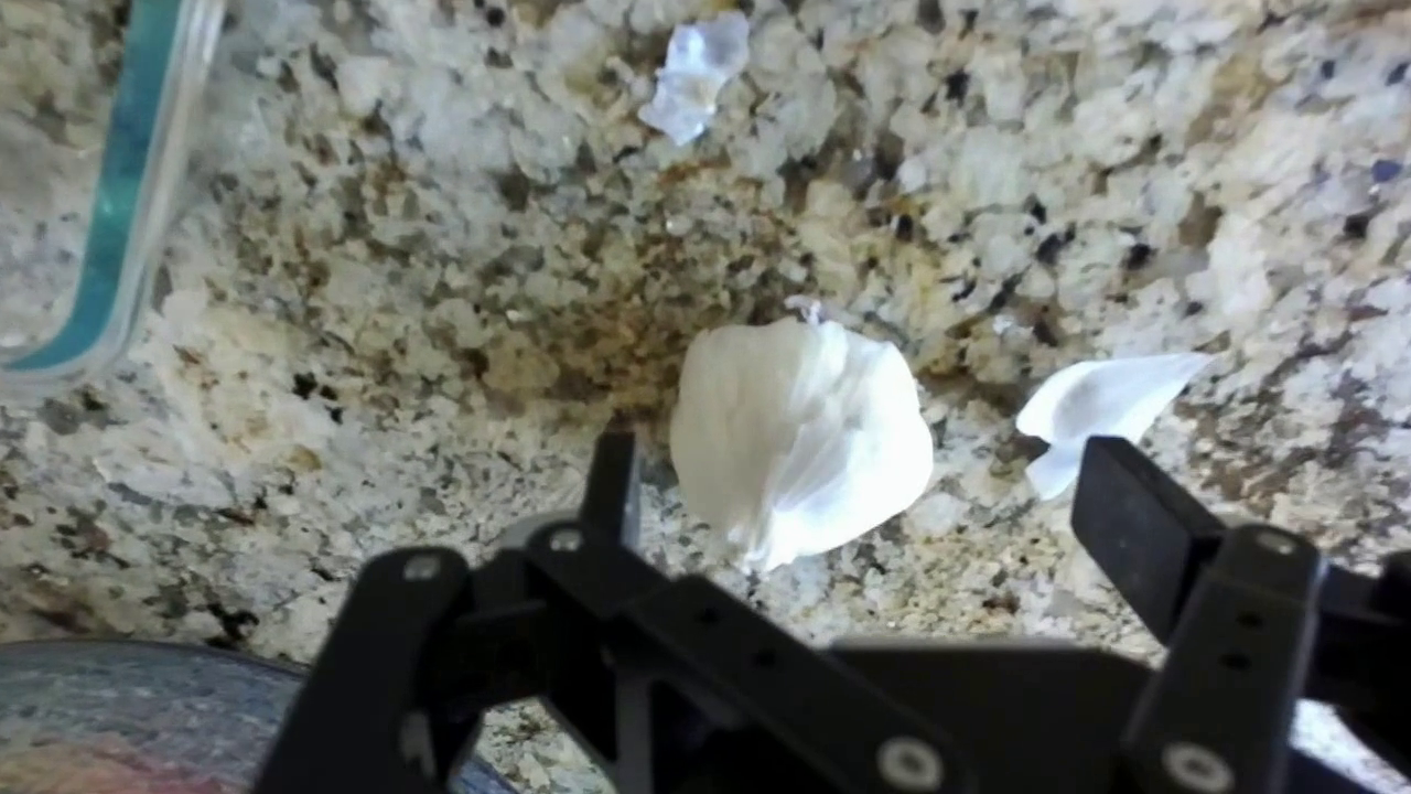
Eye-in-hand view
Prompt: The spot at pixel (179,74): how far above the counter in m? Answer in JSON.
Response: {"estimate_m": 0.060}

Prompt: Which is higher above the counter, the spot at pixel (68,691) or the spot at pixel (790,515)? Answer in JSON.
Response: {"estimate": "spot at pixel (68,691)"}

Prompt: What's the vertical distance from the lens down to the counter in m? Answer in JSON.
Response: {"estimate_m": 0.180}

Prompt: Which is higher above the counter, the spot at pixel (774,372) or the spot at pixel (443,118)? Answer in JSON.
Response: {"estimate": "spot at pixel (774,372)"}

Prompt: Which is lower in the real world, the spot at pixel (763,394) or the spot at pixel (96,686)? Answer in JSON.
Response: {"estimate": "spot at pixel (763,394)"}

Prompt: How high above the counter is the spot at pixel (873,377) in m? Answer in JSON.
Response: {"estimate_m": 0.029}

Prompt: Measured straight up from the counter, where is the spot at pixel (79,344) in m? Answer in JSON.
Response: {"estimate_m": 0.062}

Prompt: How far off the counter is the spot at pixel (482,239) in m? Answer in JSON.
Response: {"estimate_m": 0.000}

